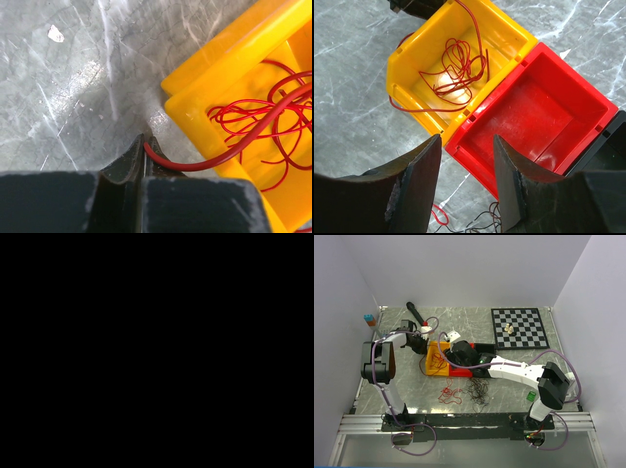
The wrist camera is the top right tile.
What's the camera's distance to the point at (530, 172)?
around 76 mm
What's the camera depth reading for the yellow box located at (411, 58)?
around 253 mm
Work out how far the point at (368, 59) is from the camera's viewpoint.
around 317 mm
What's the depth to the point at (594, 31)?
around 307 mm
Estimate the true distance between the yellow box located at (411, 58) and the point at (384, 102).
around 99 mm
